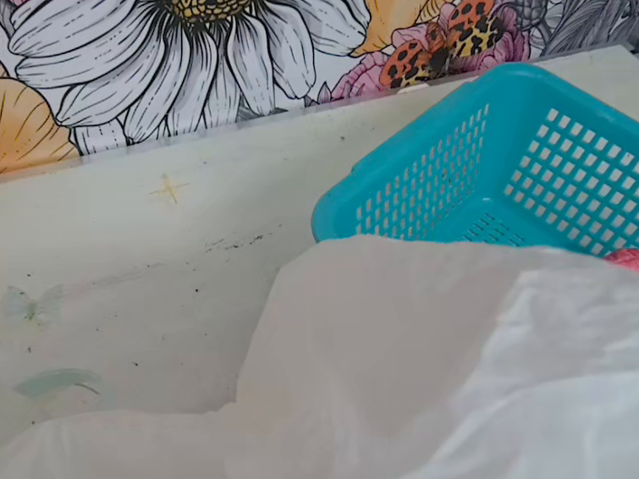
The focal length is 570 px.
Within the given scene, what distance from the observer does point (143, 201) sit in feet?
1.588

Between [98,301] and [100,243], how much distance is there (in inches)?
2.16

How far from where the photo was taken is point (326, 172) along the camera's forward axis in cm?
53.8

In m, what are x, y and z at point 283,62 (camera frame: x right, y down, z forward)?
(-0.037, -0.156, 0.565)

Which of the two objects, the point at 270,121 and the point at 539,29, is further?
the point at 539,29

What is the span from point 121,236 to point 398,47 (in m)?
0.345

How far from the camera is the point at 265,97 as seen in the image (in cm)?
58.5

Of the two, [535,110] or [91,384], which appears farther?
[535,110]

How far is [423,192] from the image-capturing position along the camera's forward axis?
450 mm

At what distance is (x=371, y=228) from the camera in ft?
1.344

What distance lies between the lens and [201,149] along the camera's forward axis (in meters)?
0.536

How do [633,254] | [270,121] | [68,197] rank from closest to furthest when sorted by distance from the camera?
[633,254], [68,197], [270,121]

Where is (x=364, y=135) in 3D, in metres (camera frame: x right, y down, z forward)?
(0.042, -0.093, 0.579)

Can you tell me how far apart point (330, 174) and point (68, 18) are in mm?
244

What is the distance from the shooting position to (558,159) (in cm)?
49.5

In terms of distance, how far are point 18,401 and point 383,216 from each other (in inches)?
10.81

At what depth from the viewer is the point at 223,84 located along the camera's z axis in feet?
1.813

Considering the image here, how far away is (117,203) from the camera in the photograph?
1.568ft

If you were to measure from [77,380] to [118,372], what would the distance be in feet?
0.090

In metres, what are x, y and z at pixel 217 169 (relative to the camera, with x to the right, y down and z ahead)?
(-0.094, -0.057, 0.521)

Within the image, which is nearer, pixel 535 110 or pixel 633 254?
pixel 633 254

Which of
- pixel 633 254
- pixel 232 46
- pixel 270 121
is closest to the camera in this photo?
pixel 633 254

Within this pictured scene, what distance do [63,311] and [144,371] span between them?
0.255ft
